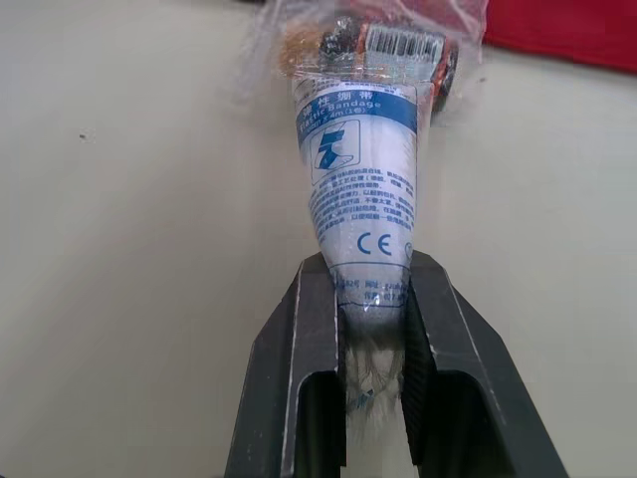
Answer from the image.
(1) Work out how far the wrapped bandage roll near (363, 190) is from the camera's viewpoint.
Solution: 8.2 cm
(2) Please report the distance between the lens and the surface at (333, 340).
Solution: 6.2 cm
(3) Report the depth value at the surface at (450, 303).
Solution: 6.9 cm
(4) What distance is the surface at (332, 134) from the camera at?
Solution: 9.1 cm
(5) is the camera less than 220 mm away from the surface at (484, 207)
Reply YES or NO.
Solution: YES
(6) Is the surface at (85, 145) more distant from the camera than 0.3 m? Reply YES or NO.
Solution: NO
